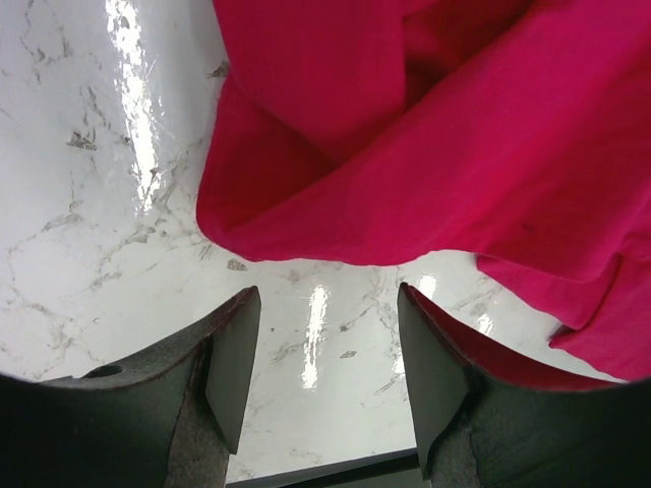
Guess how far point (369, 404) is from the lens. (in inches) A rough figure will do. 12in
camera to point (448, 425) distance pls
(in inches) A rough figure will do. 3in
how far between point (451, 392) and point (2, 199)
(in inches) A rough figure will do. 7in
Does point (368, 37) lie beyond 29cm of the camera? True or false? false
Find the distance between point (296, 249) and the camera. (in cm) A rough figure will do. 17cm
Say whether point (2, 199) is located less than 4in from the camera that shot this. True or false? false
